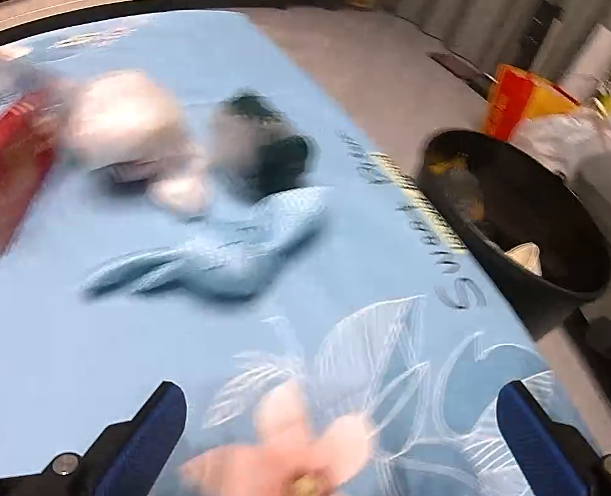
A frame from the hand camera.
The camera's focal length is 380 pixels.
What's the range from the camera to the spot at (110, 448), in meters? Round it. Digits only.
0.07

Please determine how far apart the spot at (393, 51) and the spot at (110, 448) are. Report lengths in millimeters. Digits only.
1993

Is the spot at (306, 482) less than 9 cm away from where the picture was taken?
Nope.

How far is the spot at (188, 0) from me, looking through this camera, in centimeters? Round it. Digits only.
149

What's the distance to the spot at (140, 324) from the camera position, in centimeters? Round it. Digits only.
17

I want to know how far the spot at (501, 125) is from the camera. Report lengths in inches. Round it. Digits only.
44

